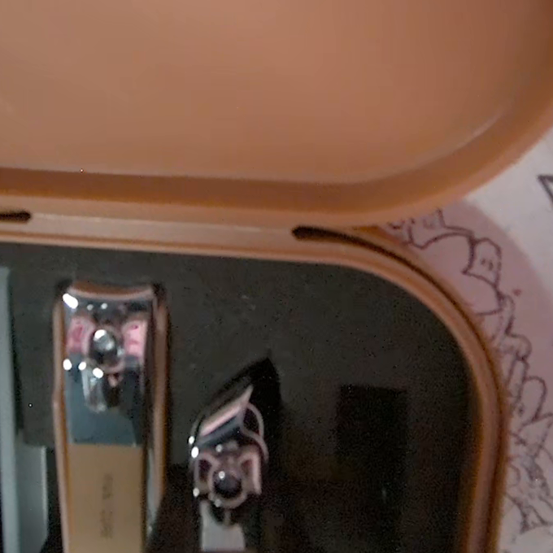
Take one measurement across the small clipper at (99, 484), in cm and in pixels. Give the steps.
Actual size ≈ 1.8 cm
Edges: (58, 484), (162, 485)
Size in pixels = √((162 - 58)² + (485 - 484)²) = 104 px
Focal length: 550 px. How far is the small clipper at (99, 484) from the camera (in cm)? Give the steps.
Depth = focal length × actual size / size in pixels = 550 × 1.8 / 104 = 9.5 cm
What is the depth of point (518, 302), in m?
0.098
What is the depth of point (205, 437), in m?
0.091
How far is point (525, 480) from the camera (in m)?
0.103
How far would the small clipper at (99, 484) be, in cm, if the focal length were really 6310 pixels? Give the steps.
Depth = focal length × actual size / size in pixels = 6310 × 1.8 / 104 = 109.2 cm
